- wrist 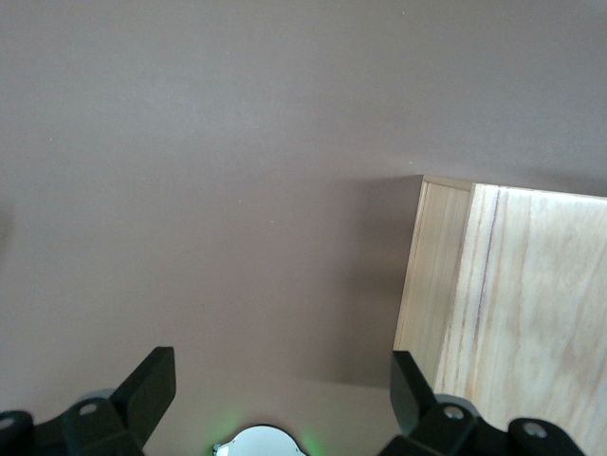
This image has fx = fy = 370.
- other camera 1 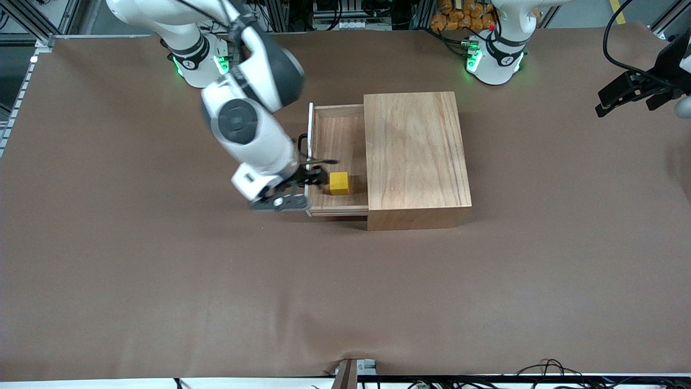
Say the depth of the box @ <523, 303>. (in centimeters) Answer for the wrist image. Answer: About 44.6 cm.
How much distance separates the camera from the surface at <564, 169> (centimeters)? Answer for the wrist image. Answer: About 62.1 cm.
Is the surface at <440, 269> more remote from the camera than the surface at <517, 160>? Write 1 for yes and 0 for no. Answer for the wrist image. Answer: 0
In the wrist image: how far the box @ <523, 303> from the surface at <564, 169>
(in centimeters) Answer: About 31.5 cm.
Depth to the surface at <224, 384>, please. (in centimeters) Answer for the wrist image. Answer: About 71.8 cm.
